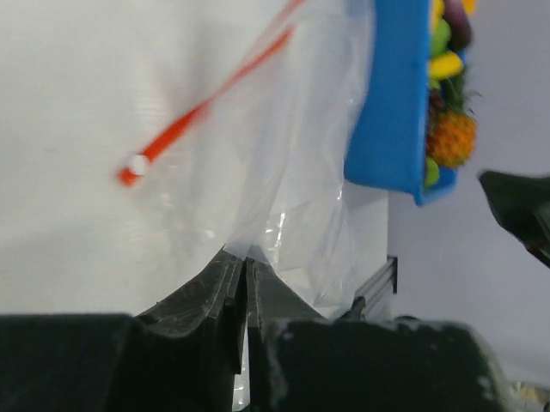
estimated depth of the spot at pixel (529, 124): 72.9 cm
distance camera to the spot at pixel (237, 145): 38.4 cm
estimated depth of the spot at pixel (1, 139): 20.8 cm
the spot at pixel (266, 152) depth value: 42.7 cm
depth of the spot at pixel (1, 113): 20.7 cm
